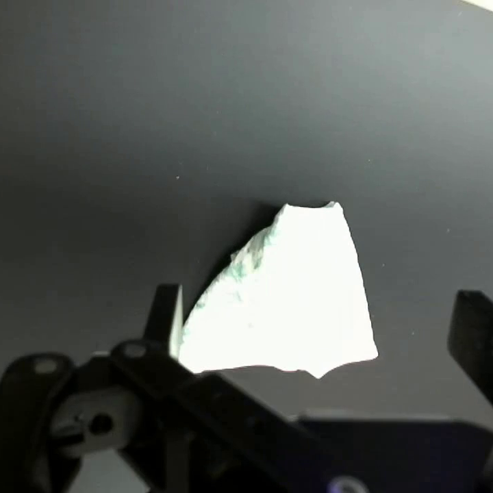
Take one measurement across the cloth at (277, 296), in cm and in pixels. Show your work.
Actual size ≈ 17.4 cm
Endpoints: (190, 314), (362, 279)
Size in pixels = √((362 - 190)² + (314 - 279)²) = 176 px
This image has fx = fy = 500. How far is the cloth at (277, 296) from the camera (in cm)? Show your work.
Distance = focal length · actual size / size in pixels = 500 · 17.4 / 176 = 49.4 cm
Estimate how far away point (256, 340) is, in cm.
51.0
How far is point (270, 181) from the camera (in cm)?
46.2
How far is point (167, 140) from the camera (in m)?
0.45
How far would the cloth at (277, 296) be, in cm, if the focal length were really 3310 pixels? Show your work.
Distance = focal length · actual size / size in pixels = 3310 · 17.4 / 176 = 327.2 cm
